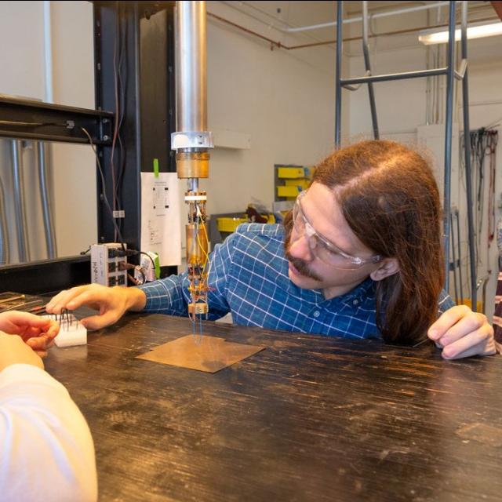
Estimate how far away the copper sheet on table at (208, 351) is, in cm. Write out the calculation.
Endpoints: (137, 357), (263, 348)
Real size ≈ 21.4 cm
Size in pixels = √((263 - 137)² + (357 - 348)²) = 126 px
Focal length ≈ 530 px
Distance = focal length × real size / size in pixels = 530 × 21.4 / 126 = 90.0 cm
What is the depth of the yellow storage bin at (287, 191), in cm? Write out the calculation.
Endpoints: (276, 189), (302, 189)
Real size ≈ 20.9 cm
Size in pixels = 302 - 276 = 26 px
Distance = focal length × real size / size in pixels = 530 × 20.9 / 26 = 426.0 cm
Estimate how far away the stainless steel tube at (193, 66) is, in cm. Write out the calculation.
Endpoints: (190, 1), (191, 131)
Real size ≈ 15.4 cm
Size in pixels = √((191 - 190)² + (131 - 1)²) = 130 px
Distance = focal length × real size / size in pixels = 530 × 15.4 / 130 = 62.8 cm
